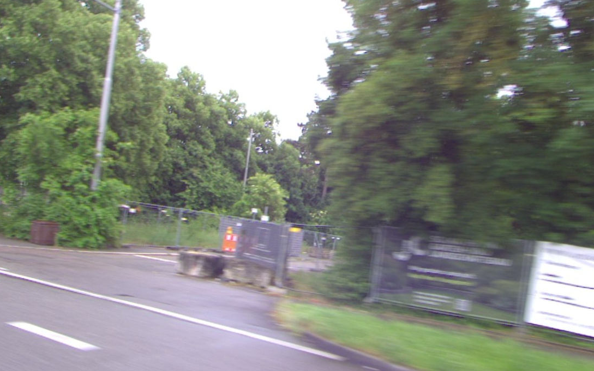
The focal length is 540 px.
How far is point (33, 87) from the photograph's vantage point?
2268cm

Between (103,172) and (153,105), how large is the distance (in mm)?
8432

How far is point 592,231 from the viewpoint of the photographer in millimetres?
11173

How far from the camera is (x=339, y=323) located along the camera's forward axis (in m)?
8.57

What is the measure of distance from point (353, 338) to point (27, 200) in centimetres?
1691

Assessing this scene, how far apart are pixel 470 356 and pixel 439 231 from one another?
5278 millimetres

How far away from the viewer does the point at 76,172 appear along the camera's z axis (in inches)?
838

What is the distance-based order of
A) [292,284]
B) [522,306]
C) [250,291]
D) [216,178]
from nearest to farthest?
1. [522,306]
2. [250,291]
3. [292,284]
4. [216,178]

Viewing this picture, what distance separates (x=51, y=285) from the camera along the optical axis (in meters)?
11.0

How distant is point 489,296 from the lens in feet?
38.2

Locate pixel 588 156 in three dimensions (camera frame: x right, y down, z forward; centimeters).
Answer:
(525, -50, 969)

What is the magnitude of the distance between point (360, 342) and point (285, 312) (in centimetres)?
240

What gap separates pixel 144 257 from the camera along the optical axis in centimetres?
2133

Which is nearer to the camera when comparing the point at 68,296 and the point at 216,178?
the point at 68,296

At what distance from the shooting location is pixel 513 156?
11.1m

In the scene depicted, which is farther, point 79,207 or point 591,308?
point 79,207

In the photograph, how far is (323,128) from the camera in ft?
50.5

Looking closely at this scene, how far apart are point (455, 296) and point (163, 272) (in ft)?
30.2

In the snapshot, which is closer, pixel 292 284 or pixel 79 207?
pixel 292 284

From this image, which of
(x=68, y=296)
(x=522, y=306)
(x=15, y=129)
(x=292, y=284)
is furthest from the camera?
(x=15, y=129)

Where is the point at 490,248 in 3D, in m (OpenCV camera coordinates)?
(4.31, 1.36, 11.79)

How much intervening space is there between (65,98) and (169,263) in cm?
866

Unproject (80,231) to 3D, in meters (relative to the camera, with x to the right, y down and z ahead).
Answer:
(-8.40, 1.76, 20.99)
